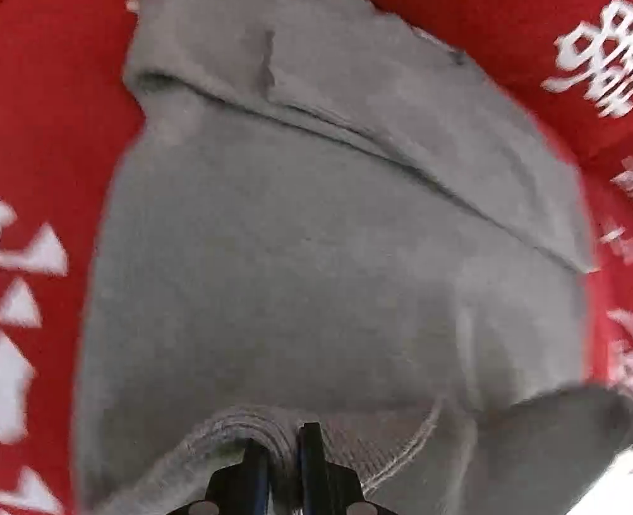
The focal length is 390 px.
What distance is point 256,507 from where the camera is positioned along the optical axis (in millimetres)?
76

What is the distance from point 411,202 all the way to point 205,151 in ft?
0.443

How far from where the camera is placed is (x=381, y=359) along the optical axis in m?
0.217

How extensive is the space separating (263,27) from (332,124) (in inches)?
3.51

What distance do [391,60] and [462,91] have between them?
3.25 inches

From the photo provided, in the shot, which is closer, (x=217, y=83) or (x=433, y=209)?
(x=217, y=83)

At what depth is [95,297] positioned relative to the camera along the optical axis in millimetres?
165

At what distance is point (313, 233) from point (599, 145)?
574 millimetres

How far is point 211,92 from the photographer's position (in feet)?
0.671

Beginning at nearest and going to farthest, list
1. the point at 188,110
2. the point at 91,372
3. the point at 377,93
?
1. the point at 91,372
2. the point at 188,110
3. the point at 377,93

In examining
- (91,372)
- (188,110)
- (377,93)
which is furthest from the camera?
(377,93)

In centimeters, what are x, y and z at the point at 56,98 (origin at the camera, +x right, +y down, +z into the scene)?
(-16.0, -11.2, 19.6)

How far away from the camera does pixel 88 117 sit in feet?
0.655

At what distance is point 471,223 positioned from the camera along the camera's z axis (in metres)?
0.280

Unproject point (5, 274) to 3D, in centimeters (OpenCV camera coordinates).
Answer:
(-15.8, 0.0, 15.4)

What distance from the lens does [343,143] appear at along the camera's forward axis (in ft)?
0.782

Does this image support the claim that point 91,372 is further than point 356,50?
No

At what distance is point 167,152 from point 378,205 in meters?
0.128

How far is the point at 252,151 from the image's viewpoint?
0.690 ft

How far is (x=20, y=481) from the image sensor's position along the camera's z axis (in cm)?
13.0

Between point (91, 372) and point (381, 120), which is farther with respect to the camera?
point (381, 120)

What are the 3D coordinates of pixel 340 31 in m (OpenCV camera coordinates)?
(0.020, -0.166, 0.252)

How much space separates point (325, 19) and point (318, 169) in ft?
0.420
